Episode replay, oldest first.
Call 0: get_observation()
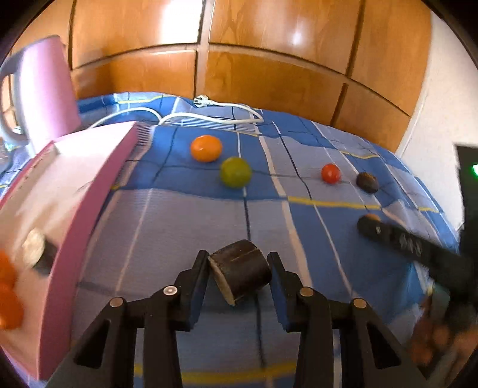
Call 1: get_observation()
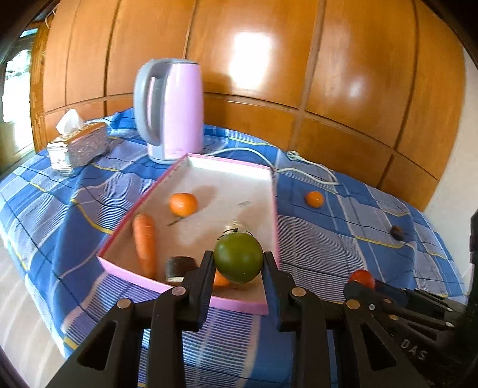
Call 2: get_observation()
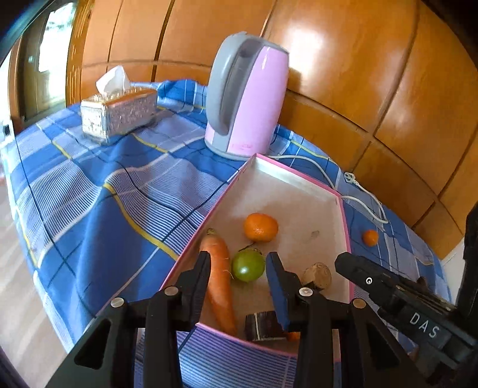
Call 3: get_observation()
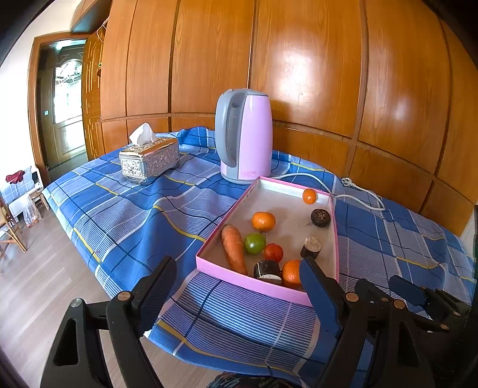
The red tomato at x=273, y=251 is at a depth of 25cm.
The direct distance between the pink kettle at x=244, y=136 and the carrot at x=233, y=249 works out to 28cm.
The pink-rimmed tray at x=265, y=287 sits 20cm from the camera.
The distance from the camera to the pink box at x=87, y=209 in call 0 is 11cm.
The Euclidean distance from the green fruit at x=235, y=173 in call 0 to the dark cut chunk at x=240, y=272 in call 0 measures 11cm.
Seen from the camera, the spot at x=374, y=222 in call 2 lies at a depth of 36cm.
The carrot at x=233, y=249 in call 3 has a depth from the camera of 25cm.
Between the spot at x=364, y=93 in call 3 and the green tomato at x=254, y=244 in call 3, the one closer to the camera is the green tomato at x=254, y=244 in call 3.
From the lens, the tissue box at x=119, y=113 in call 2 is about 28cm away.
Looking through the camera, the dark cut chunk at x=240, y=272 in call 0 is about 9cm away.
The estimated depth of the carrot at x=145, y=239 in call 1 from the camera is 19cm.
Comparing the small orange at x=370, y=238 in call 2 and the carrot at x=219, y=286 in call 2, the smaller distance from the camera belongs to the carrot.
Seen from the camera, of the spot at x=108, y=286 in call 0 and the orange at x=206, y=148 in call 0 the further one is the orange at x=206, y=148 in call 0.
